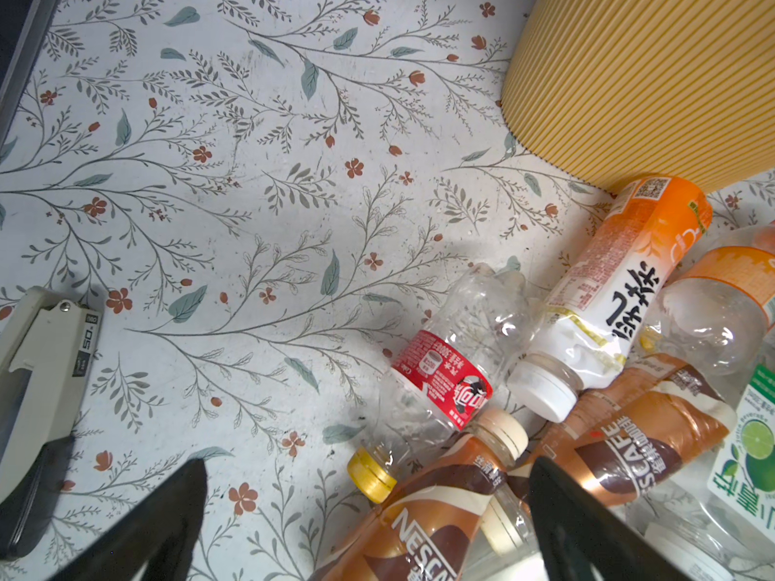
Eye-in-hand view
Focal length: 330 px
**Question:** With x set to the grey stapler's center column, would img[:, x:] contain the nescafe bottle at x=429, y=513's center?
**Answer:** yes

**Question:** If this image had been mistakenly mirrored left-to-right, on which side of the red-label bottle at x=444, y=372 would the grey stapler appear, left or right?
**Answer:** right

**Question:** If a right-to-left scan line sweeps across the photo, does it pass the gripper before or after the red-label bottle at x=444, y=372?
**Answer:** after

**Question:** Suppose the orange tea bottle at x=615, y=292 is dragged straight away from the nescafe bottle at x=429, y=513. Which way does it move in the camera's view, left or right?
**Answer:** right

